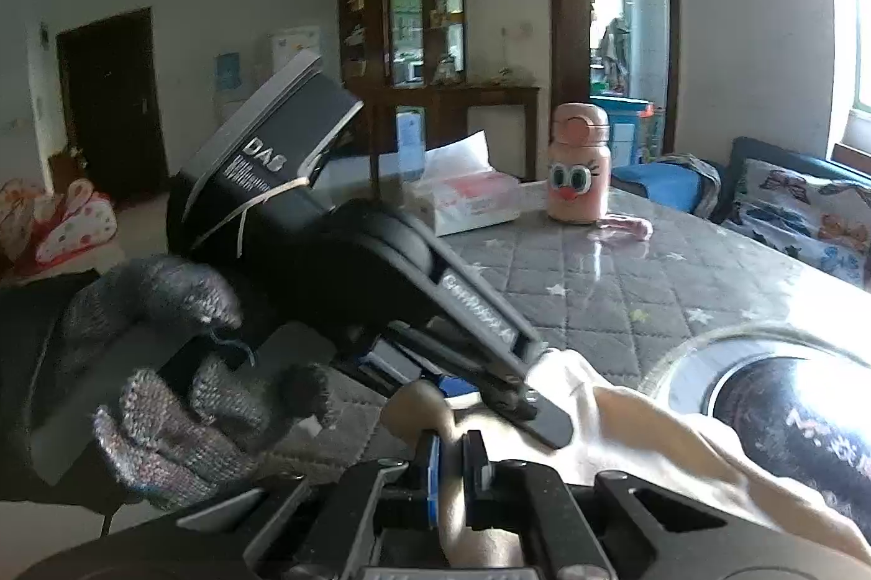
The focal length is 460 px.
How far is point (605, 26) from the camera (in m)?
3.288
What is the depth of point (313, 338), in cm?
17.2
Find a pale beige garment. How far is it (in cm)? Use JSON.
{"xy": [695, 456], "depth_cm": 21.2}
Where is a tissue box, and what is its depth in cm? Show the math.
Pixel: (484, 198)
Edge pixels: (459, 176), (466, 230)
Apparent size = sqrt((466 - 459)^2 + (230 - 176)^2) = 54 px
Real size: about 6.7 cm
Distance = focal length * real size / apparent size = 460 * 6.7 / 54 = 57.1 cm
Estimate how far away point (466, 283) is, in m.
0.156
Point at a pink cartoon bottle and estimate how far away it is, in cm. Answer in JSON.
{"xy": [578, 150], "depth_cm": 52.7}
